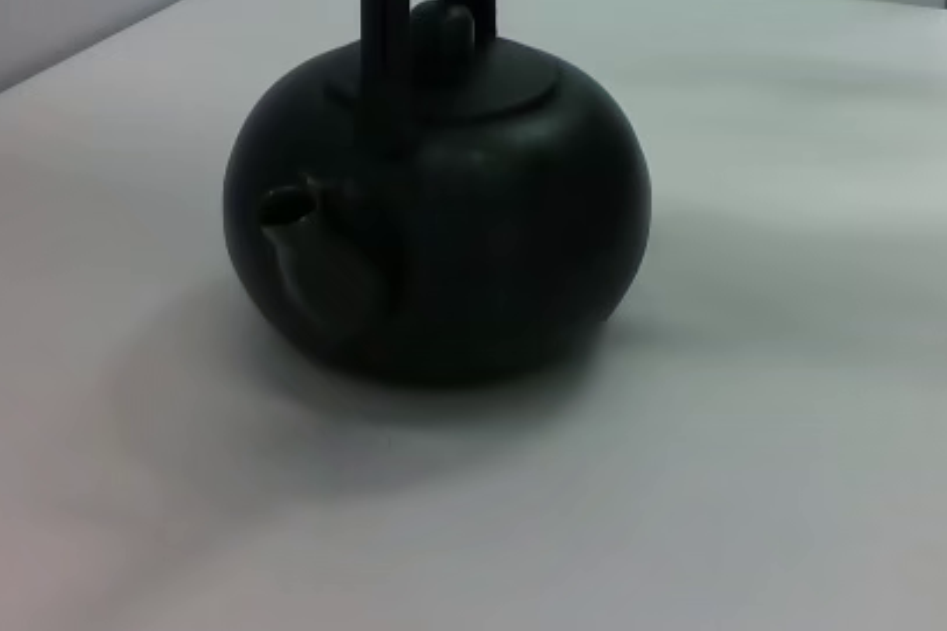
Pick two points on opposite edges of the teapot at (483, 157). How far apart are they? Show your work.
True span ≈ 11.8 cm
Opposite edges: (308, 62), (645, 244)
Span in pixels = √((645 − 308)² + (244 − 62)²) = 383 px
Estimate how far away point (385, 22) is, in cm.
38.8
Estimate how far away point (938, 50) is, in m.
0.736
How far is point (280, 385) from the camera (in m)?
0.431
